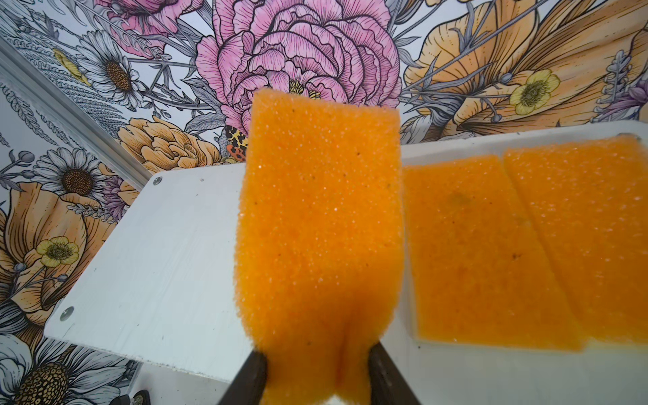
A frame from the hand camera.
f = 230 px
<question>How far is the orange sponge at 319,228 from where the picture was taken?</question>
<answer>It's 3.4 in away.</answer>
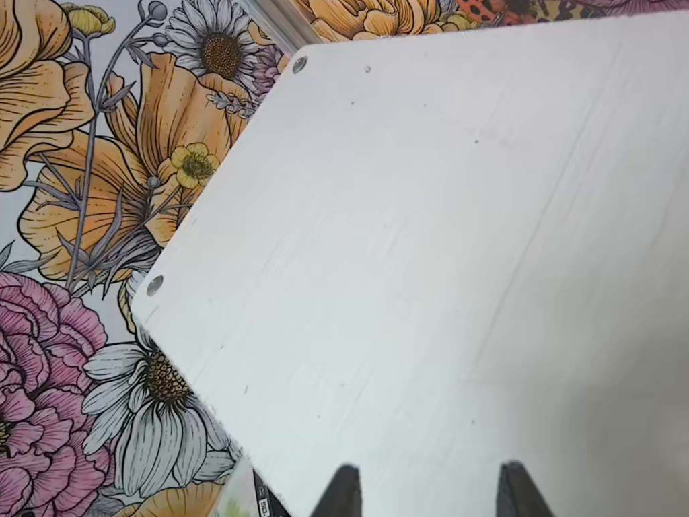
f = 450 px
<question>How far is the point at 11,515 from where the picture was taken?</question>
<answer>It's 24.4 in away.</answer>
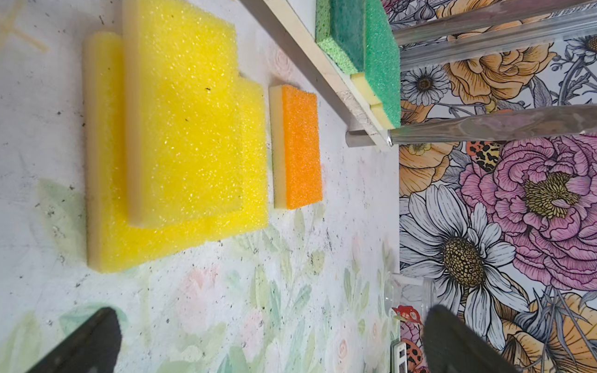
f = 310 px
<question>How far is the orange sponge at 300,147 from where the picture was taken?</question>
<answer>It's 12.6 in away.</answer>
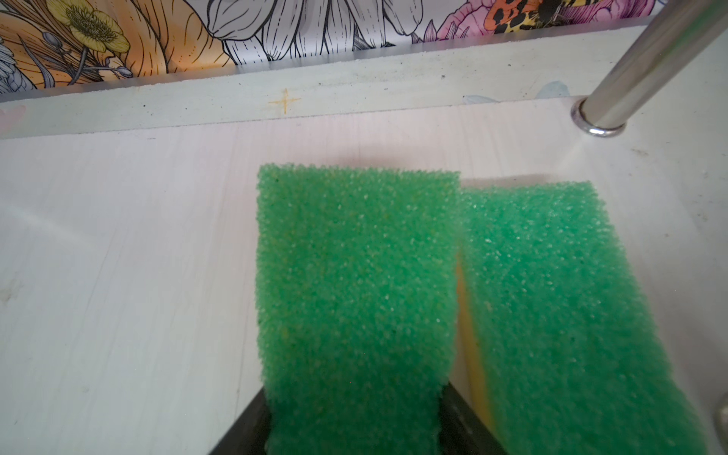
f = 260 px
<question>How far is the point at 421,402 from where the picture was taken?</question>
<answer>It's 3.1 in away.</answer>
